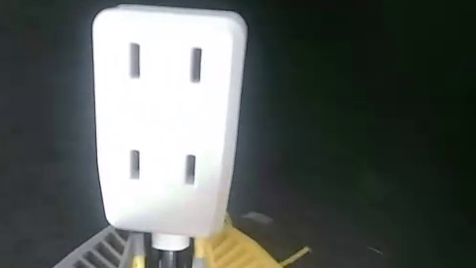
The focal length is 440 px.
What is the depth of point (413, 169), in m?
0.14
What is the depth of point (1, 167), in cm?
16.6
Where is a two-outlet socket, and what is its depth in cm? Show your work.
Location: (168, 117)
Edges: (156, 233), (171, 8)
Size in pixels = sqrt((171 - 156)**2 + (233 - 8)**2) = 225 px
Real size ~ 5.7 cm
Depth = focal length * real size / size in pixels = 440 * 5.7 / 225 = 11.1 cm
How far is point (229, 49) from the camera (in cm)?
10.0
